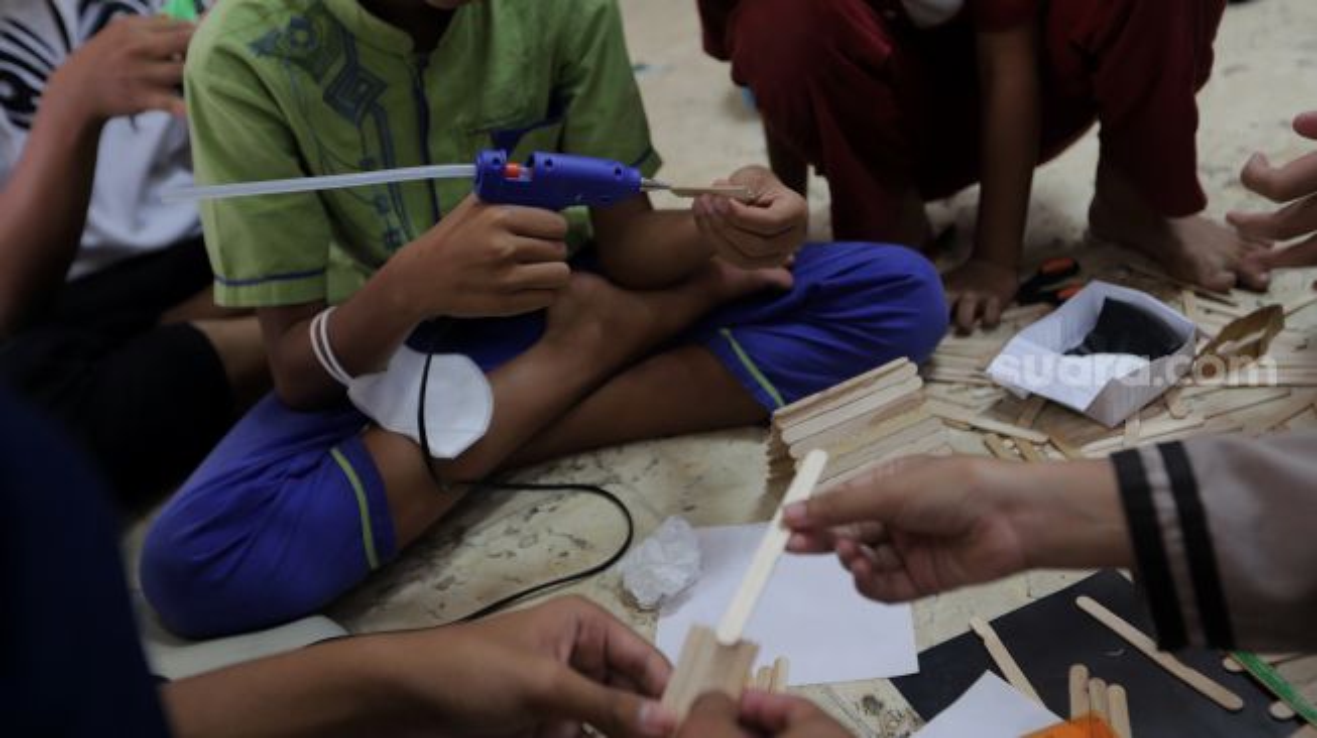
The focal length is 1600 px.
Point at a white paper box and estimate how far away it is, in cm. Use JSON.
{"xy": [1096, 372], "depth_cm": 112.5}
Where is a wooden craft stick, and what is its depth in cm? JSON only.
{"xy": [769, 551], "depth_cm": 81.1}
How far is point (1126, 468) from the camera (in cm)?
76.7
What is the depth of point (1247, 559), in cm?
74.6
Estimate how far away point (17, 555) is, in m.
0.554
